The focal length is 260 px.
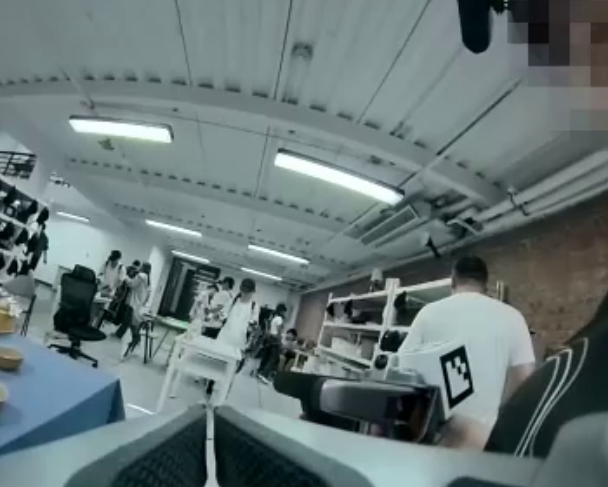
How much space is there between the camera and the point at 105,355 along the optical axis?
265.2cm

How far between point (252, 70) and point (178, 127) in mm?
1180

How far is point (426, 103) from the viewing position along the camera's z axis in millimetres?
1998

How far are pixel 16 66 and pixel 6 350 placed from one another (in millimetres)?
3160

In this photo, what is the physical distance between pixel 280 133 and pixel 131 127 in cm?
144.3

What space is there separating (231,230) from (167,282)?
1.664m

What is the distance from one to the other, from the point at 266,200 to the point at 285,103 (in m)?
1.917

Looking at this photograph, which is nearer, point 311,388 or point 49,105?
point 311,388

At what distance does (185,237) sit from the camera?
185.18 inches

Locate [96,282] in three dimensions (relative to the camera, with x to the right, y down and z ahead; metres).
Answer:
(-2.475, 0.441, 2.480)

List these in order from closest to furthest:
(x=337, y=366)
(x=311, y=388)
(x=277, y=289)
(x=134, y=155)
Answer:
(x=311, y=388) → (x=134, y=155) → (x=337, y=366) → (x=277, y=289)

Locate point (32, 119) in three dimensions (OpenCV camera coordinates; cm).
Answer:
(-339.9, -189.3, 214.0)

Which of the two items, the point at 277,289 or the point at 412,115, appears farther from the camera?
the point at 277,289

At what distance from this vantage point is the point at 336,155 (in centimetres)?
276.7

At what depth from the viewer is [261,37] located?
1.628m

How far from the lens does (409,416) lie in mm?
225

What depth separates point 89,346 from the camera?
2.673m

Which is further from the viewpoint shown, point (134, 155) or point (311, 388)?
point (134, 155)

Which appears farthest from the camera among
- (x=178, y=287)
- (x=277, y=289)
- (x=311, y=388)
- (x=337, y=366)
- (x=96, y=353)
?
(x=277, y=289)

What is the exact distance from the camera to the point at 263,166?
3.146m

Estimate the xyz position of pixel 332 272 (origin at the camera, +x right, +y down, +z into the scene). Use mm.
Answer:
(570, 556, 5354)

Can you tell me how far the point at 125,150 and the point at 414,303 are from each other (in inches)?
160.08

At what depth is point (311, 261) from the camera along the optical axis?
203.23 inches
